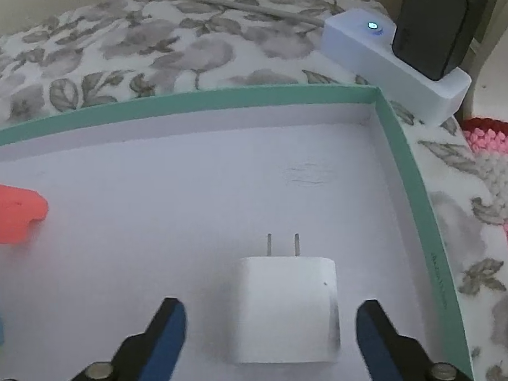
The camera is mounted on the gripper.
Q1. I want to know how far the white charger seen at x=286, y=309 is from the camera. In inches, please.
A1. It's roughly 4.8 inches from the lens.

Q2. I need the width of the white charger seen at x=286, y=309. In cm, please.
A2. 4.0 centimeters wide.

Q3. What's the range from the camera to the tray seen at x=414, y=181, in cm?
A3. It's 15.4 centimeters away.

